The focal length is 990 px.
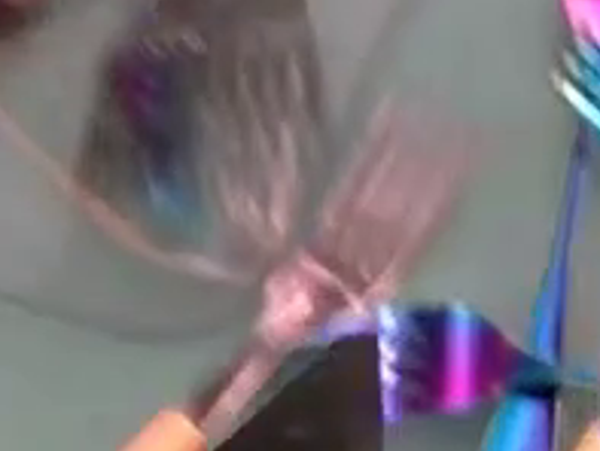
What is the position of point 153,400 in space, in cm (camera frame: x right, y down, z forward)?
(-3.1, 3.8, 21.9)

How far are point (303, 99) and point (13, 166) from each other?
0.076m

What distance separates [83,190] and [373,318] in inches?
3.33

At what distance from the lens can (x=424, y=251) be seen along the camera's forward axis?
0.740ft

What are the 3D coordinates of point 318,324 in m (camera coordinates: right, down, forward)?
(0.005, 0.022, 0.219)

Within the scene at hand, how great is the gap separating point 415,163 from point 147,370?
3.11 inches

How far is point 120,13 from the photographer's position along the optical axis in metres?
0.285

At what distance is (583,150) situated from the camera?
0.230 metres

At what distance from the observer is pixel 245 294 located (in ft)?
0.750

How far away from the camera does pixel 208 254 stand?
23.6cm

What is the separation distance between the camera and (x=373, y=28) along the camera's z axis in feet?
0.871

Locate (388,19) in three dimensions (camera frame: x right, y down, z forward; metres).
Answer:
(0.024, -0.055, 0.267)

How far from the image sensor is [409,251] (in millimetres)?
226

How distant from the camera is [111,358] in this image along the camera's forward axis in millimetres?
227

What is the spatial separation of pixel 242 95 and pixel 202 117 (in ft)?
0.038

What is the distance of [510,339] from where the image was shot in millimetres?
196

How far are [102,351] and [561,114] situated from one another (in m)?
0.122
